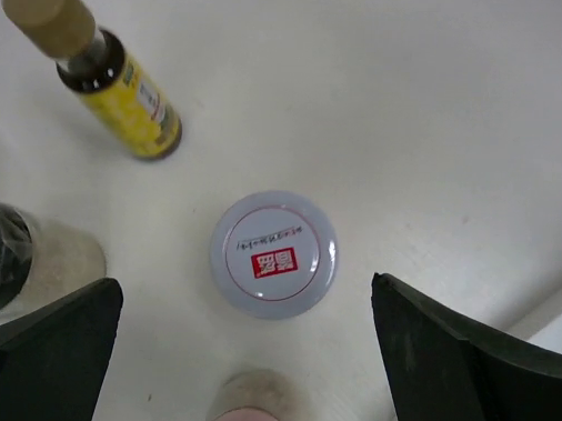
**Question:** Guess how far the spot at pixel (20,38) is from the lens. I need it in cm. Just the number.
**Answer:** 34.4

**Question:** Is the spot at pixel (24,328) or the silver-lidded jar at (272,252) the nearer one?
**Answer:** spot at pixel (24,328)

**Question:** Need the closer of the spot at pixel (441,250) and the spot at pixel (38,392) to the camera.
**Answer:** spot at pixel (38,392)

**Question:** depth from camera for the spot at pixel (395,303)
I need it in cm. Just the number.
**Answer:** 12.4

